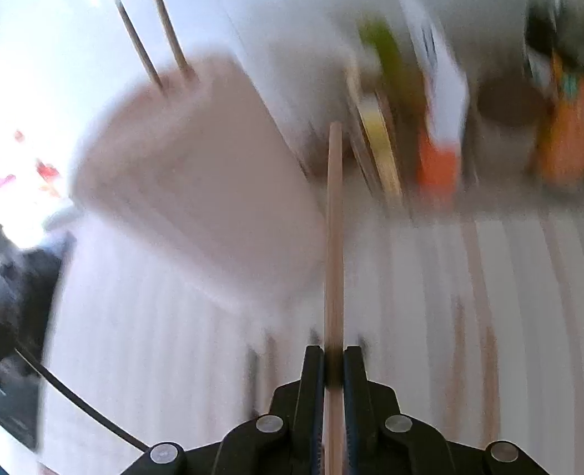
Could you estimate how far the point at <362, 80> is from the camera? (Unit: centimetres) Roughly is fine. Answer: 25
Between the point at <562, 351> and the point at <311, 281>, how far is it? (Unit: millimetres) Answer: 259
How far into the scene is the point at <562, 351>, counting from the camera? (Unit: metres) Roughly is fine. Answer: 0.22
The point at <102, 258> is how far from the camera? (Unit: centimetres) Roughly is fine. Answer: 52
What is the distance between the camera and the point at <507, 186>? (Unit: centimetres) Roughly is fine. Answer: 30
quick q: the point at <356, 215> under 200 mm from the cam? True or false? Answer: False
